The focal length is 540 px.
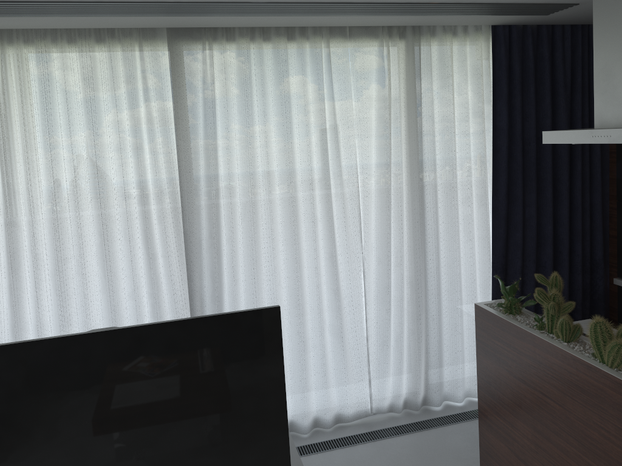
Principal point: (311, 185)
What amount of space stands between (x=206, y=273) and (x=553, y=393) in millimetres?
1956

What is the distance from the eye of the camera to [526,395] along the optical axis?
2.49 meters

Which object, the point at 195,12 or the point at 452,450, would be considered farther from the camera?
the point at 452,450

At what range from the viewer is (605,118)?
2.32 m

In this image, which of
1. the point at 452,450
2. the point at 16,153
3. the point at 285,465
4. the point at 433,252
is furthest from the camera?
the point at 433,252

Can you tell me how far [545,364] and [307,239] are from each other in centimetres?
155

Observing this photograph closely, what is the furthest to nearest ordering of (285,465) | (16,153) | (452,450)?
(452,450)
(16,153)
(285,465)

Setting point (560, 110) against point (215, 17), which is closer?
point (215, 17)

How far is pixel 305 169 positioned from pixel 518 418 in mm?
1766

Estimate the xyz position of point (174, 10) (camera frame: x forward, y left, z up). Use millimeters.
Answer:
(2573, 654, 841)

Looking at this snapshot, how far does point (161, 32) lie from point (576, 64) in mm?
2762

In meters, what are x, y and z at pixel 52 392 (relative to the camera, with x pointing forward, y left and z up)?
(1.79, 0.86, -0.69)

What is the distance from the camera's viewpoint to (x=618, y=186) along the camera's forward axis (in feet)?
12.4

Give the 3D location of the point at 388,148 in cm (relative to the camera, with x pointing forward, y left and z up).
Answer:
(339, -49, 23)

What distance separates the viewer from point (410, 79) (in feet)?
11.3

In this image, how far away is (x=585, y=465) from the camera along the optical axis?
84.6 inches

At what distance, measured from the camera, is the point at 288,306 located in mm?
3394

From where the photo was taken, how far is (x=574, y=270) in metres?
3.82

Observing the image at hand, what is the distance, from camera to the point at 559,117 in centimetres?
369

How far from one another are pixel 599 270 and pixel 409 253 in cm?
147

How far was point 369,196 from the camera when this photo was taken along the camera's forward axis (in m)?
3.45

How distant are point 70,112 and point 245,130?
3.20ft

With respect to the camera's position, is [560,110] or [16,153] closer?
[16,153]
